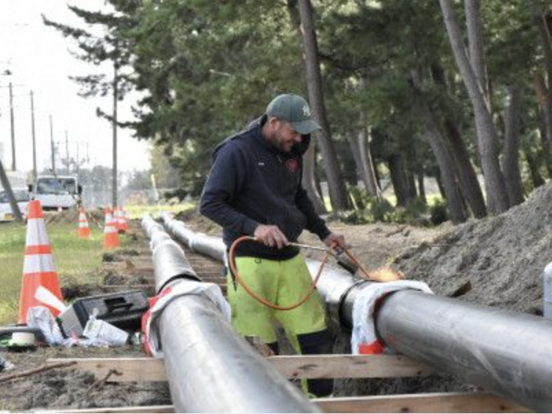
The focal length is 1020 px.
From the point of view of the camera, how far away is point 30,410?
4.98 metres

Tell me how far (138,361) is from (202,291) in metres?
0.68

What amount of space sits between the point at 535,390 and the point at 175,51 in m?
35.6

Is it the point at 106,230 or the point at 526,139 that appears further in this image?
the point at 526,139

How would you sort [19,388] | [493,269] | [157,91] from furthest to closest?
1. [157,91]
2. [493,269]
3. [19,388]

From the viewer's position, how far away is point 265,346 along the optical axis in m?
5.47

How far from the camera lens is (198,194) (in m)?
59.0

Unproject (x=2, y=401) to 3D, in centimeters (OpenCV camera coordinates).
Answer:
(-142, 101, 530)

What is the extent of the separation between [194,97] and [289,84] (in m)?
7.67

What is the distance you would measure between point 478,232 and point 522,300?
3.43m

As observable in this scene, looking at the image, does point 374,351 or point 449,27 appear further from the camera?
point 449,27

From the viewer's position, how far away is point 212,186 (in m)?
5.83

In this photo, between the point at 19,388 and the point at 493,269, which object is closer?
the point at 19,388

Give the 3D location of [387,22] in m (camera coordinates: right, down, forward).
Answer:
(2.28, -3.78, 20.81)

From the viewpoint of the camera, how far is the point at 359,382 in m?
6.99

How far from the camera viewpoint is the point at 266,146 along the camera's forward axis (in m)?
5.97

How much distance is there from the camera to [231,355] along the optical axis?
13.2 feet

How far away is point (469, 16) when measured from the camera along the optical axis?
17827mm

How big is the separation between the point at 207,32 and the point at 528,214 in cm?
2414

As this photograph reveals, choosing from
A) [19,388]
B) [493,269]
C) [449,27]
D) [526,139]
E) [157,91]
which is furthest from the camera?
[157,91]

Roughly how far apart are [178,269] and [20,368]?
2.16 m

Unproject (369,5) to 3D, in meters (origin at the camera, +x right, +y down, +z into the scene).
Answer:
(1.97, -4.24, 21.39)

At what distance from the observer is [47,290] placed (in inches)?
343
